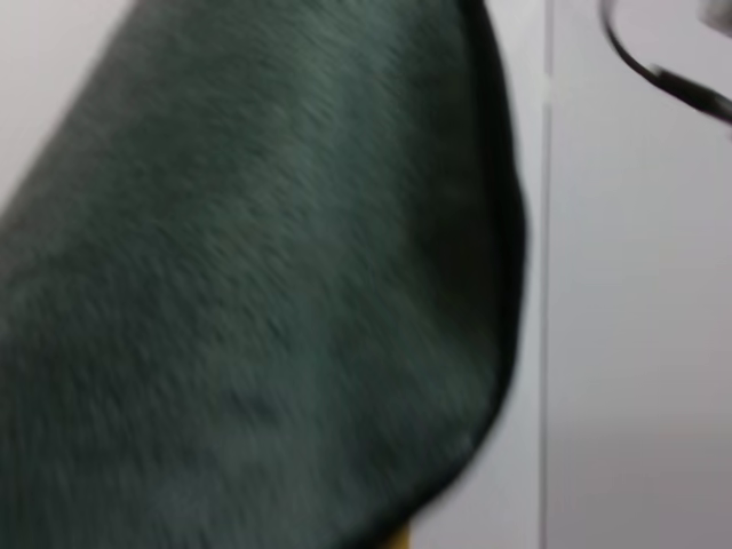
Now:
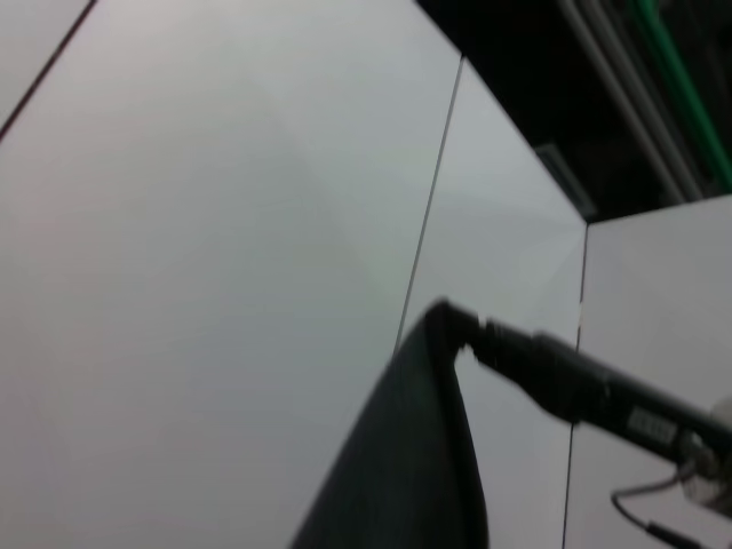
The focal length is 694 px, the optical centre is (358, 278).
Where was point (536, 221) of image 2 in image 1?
out of view
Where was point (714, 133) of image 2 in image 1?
out of view
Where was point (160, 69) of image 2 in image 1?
out of view
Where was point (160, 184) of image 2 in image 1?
out of view
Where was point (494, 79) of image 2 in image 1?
out of view
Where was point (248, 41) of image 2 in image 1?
out of view
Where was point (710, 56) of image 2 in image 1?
out of view
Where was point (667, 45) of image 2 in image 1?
out of view
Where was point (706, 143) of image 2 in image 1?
out of view
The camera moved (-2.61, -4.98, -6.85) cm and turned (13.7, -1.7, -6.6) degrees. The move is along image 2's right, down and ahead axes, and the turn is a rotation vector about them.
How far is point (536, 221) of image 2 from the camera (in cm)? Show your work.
Match in image 1: out of view, so can't triangulate
Estimated depth: about 103.1 cm
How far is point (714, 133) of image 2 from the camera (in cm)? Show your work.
Match in image 1: out of view, so can't triangulate
Estimated depth: about 264.6 cm
